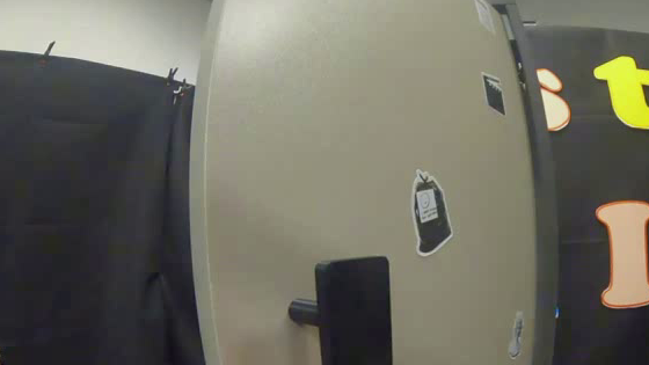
Question: Which one is more distant from the lens: the point at <191, 356> or the point at <606, 154>?
Answer: The point at <191, 356>

Question: How big is the depth gap between the point at <84, 132> and the point at <622, 349>? Round it.
Answer: 59 cm

Question: the depth at the point at <92, 179>? Round it.
Answer: 126 cm

Question: Does the point at <116, 79> fall at a range of less than 300 cm from the camera? Yes or no?
Answer: Yes

Question: How far are the point at <191, 356> and the point at <84, 132> from each other? Round it.
Answer: 99 cm

Question: Give the depth of the point at <209, 213> relative to the camera. Round it.
Answer: 11 cm

